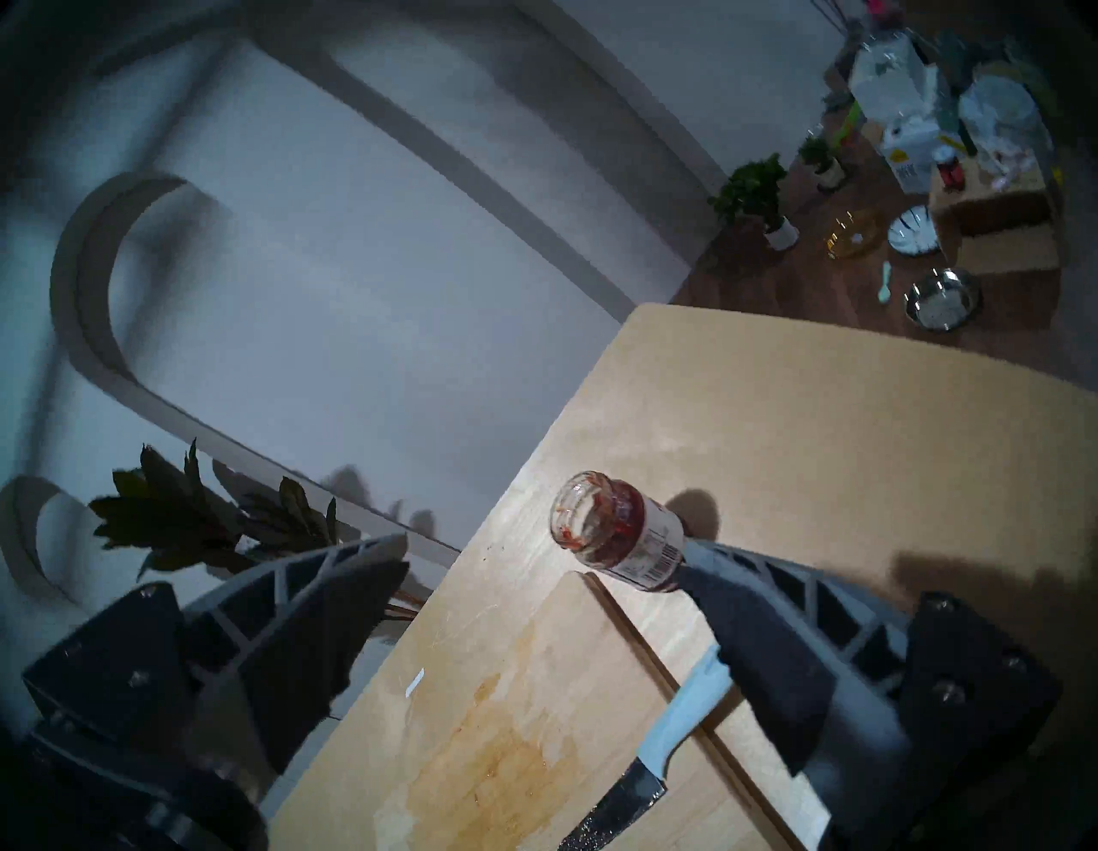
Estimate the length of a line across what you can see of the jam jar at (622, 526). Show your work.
Actual span: about 5.2 cm
Endpoints: (602, 571), (639, 491)
Span in pixels = sqrt((639 - 602)^2 + (571 - 491)^2) = 88 px
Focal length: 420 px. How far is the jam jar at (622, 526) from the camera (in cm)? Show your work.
Depth = focal length * actual span / span in pixels = 420 * 5.2 / 88 = 24.8 cm
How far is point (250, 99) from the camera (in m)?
1.095
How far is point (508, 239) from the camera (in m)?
1.487
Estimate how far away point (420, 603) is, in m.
1.783
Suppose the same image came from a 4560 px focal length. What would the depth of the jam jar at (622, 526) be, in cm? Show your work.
Depth = focal length * actual span / span in pixels = 4560 * 5.2 / 88 = 269.5 cm
